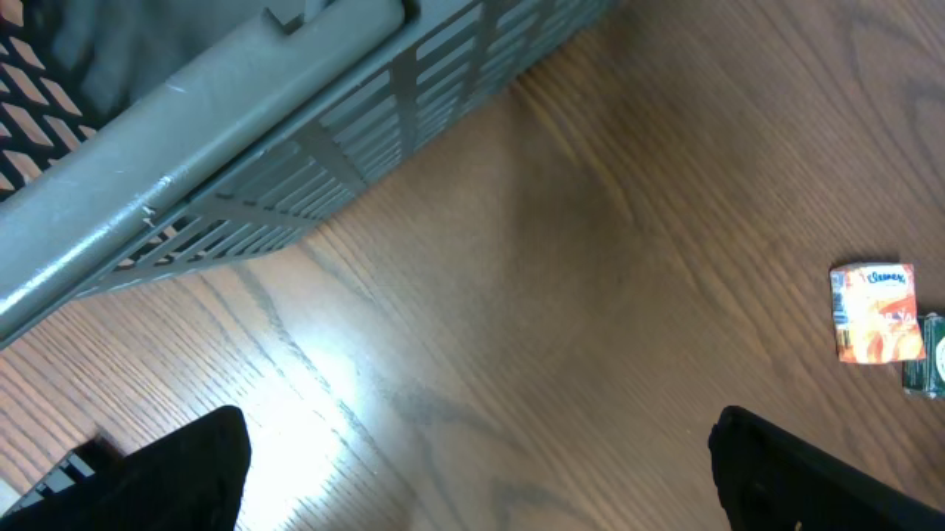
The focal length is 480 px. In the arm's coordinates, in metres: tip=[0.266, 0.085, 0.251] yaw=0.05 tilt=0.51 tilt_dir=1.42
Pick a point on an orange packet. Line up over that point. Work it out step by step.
Orange packet: pixel (874, 286)
Where the gripper would land: (435, 327)
Error right in the picture ≈ 0.326 m
Error up in the picture ≈ 0.032 m
Picture right, in the arm's axes = (cos(yaw), sin(yaw)) = (cos(0.05), sin(0.05)) = (0.999, 0.050)
Picture up, in the arm's axes = (-sin(yaw), cos(yaw)) = (-0.050, 0.999)
Move = error right × picture right + error up × picture up = 0.326 × (0.999, 0.050) + 0.032 × (-0.050, 0.999) = (0.324, 0.048) m
New position = tip + move = (0.266, 0.085) + (0.324, 0.048) = (0.590, 0.133) m
Length of the move = √(0.324² + 0.048²) = 0.328 m
Lined up before moving (within 0.02 m)? 0.328 ≥ 0.02, so no
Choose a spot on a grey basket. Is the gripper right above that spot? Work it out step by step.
Grey basket: pixel (303, 90)
Where the gripper would land: (435, 327)
Error right in the picture ≈ -0.038 m
Error up in the picture ≈ 0.076 m
Picture right, in the arm's axes = (cos(yaw), sin(yaw)) = (cos(0.05), sin(0.05)) = (0.999, 0.050)
Picture up, in the arm's axes = (-sin(yaw), cos(yaw)) = (-0.050, 0.999)
Move = error right × picture right + error up × picture up = -0.038 × (0.999, 0.050) + 0.076 × (-0.050, 0.999) = (-0.042, 0.074) m
New position = tip + move = (0.266, 0.085) + (-0.042, 0.074) = (0.224, 0.159) m
Length of the move = √((-0.042)² + 0.074²) = 0.085 m
Lined up (within 0.02 m)? 0.085 ≥ 0.02, so no
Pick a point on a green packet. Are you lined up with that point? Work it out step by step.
Green packet: pixel (923, 373)
Where the gripper would land: (435, 327)
Error right in the picture ≈ 0.379 m
Error up in the picture ≈ -0.035 m
Picture right, in the arm's axes = (cos(yaw), sin(yaw)) = (cos(0.05), sin(0.05)) = (0.999, 0.050)
Picture up, in the arm's axes = (-sin(yaw), cos(yaw)) = (-0.050, 0.999)
Move = error right × picture right + error up × picture up = 0.379 × (0.999, 0.050) + (-0.035) × (-0.050, 0.999) = (0.380, -0.016) m
New position = tip + move = (0.266, 0.085) + (0.380, -0.016) = (0.646, 0.069) m
Length of the move = √(0.380² + (-0.016)²) = 0.380 m
Lined up (within 0.02 m)? 0.380 ≥ 0.02, so no
